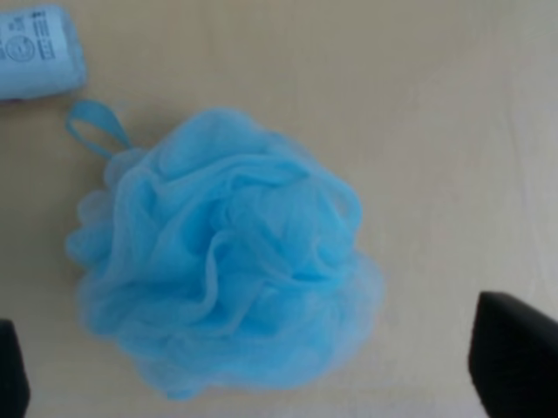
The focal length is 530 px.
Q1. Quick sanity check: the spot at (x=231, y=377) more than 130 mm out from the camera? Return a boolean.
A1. true

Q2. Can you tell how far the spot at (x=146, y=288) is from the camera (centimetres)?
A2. 23.2

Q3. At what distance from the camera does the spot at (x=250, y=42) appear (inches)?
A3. 14.3

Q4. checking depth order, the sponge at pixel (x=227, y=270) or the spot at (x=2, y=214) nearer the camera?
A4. sponge at pixel (x=227, y=270)

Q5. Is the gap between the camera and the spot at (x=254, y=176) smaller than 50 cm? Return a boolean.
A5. true

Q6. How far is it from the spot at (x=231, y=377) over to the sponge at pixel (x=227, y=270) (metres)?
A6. 0.048

